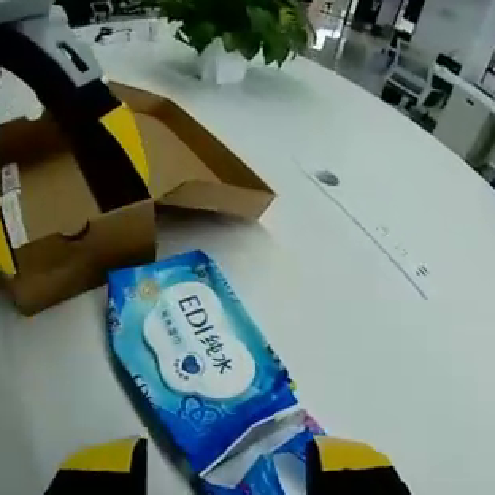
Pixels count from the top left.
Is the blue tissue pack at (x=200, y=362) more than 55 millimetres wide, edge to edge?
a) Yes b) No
a

